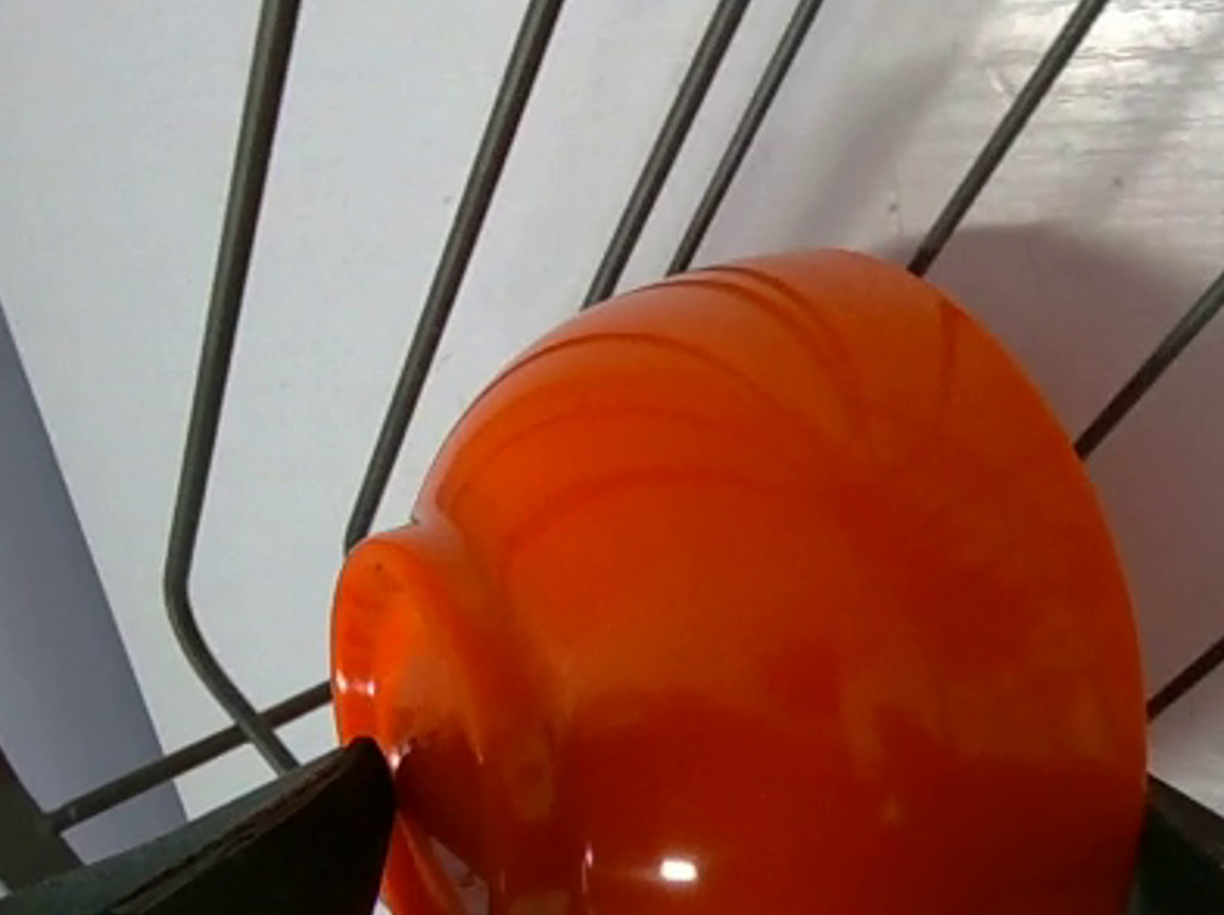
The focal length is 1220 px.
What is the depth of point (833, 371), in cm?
11.8
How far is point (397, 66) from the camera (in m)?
0.224
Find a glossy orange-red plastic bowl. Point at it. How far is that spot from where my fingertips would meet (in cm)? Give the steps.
Where the fingertips would meet: at (738, 784), depth ~ 14.9 cm
Glossy orange-red plastic bowl: at (739, 648), depth ~ 10.9 cm
Ahead = object depth - fingertip depth = 10.9 - 14.9 = -4.0 cm
Right of the fingertips ~ 0.2 cm
Down from the fingertips ~ -1.7 cm
Total distance = sqrt(ahead**2 + right**2 + down**2) = sqrt((-4.0)**2 + 0.2**2 + (-1.7)**2) = 4.4 cm
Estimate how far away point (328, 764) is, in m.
0.137
